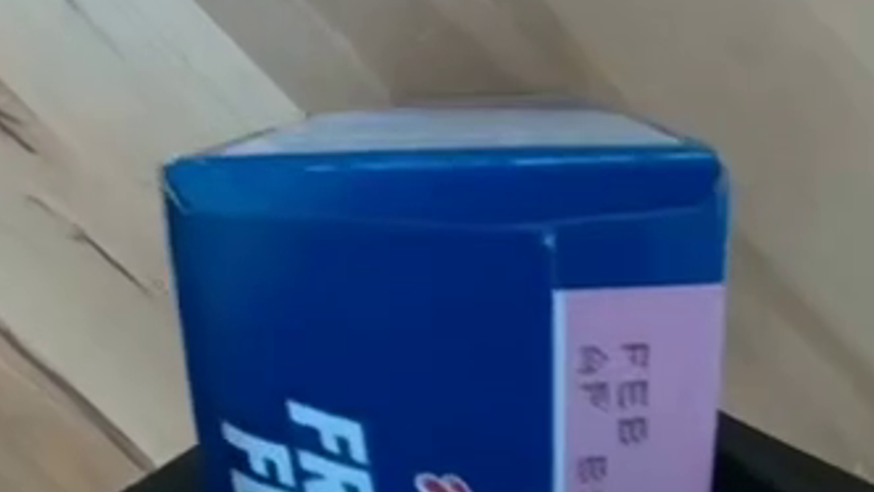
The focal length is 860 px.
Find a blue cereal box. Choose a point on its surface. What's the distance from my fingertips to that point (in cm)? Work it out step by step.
Where the fingertips would meet: pixel (489, 433), depth ≈ 10.9 cm
Blue cereal box: pixel (451, 261), depth ≈ 6.3 cm
Forward = object depth - fingertip depth = 6.3 - 10.9 = -4.6 cm
Right of the fingertips ≈ -0.7 cm
Down from the fingertips ≈ -2.0 cm
Total distance = √(forward² + right² + down²) = √((-4.6)² + (-0.7)² + (-2.0)²) = 5.1 cm
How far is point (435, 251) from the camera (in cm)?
6.3
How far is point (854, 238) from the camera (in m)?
0.176
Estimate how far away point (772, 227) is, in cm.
17.8
